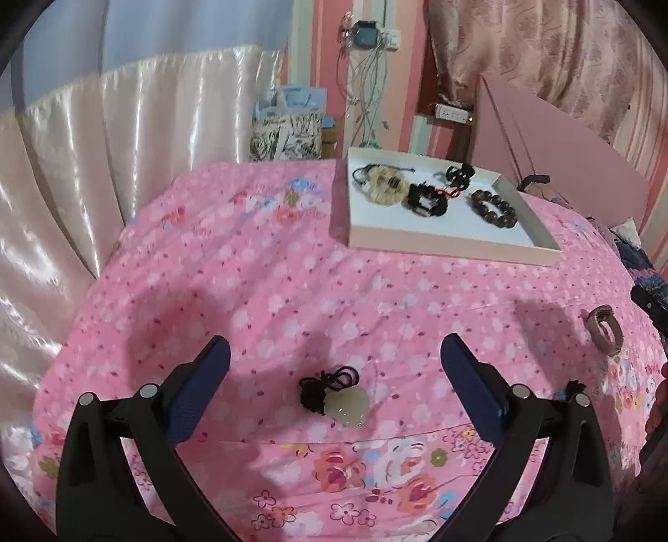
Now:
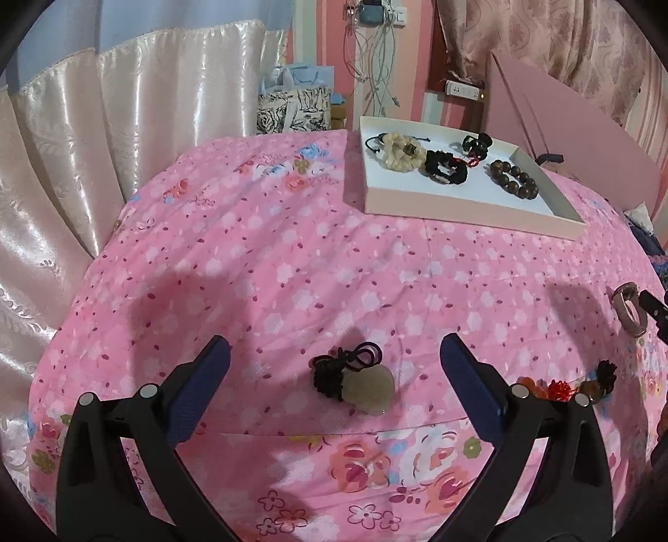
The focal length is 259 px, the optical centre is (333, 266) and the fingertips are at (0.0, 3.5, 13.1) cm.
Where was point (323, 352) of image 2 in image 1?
[309, 374]
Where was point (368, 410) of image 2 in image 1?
[347, 423]
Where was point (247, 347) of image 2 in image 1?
[243, 368]
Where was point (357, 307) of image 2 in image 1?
[338, 335]
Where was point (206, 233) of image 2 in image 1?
[205, 264]
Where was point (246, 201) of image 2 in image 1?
[240, 235]
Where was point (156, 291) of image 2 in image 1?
[161, 317]
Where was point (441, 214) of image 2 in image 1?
[420, 248]
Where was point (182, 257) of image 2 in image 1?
[183, 285]
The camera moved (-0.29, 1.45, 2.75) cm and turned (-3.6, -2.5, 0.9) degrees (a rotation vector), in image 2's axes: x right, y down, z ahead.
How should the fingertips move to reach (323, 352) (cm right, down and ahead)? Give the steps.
Match in image 1: (309, 374)
Lens distortion: small
Corrected for the turn = (309, 374) rotated by (3.6, 2.5, -0.9) degrees = (322, 355)
Shift in y = 355 − 352 = 3 px, too small to triangulate
Depth ≈ 16.3 cm
Right of the camera ≈ -0.6 cm
Down from the camera ≈ 5.7 cm
From the fingertips = (right, down, depth) − fingertips = (-0.6, 5.7, 16.3) − (0.0, 3.5, 13.1) = (-0.6, 2.2, 3.2) cm
Between the fingers? no
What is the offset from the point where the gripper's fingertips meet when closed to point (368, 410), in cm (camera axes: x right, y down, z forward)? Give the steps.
Match in image 1: (347, 423)
Lens distortion: too large to triangulate
Depth ≈ 13.8 cm
Right of the camera ≈ 2.1 cm
Down from the camera ≈ 8.7 cm
From the fingertips = (right, down, depth) − fingertips = (2.1, 8.7, 13.8) − (0.0, 3.5, 13.1) = (2.1, 5.2, 0.7) cm
Between the fingers? no
